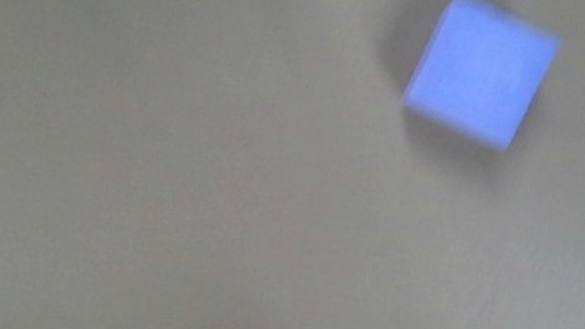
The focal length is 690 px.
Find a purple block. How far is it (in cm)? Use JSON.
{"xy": [488, 59], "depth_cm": 35.7}
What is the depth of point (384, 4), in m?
0.41
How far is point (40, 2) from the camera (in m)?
0.41
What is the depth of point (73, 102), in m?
0.42
